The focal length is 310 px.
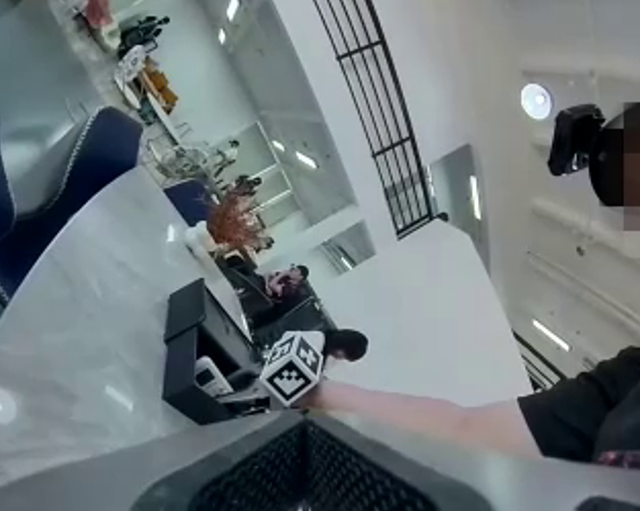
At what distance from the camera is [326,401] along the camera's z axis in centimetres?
46.8

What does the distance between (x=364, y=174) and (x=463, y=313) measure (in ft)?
7.526

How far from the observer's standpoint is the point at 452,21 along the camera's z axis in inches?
140.57

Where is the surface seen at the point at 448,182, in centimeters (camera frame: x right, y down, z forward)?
(230.1, -129.0, 524.8)

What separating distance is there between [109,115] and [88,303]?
43.3cm

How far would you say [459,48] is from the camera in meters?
3.776

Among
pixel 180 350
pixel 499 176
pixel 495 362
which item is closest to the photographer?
pixel 180 350

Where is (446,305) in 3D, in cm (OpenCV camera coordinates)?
(155.1, 61.0, 362.9)

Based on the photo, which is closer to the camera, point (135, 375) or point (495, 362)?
point (135, 375)

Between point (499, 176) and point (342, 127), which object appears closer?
point (342, 127)

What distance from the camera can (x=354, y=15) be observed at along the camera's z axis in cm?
330.7

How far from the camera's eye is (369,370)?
331.2cm

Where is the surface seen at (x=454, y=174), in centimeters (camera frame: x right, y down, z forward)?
(240.3, -143.0, 519.4)

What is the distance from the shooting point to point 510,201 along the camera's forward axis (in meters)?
5.302

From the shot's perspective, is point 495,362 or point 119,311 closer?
point 119,311

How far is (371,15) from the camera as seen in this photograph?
10.909ft

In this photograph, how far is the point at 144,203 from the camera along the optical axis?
27.86 inches

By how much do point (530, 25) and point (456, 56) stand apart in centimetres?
123.9

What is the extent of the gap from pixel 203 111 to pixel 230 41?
54.37 inches

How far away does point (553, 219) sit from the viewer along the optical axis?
15.810 ft

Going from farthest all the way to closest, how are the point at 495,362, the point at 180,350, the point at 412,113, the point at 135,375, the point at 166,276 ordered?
the point at 412,113 > the point at 495,362 > the point at 166,276 > the point at 180,350 > the point at 135,375

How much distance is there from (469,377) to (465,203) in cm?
358.4

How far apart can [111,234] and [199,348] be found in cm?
25.7
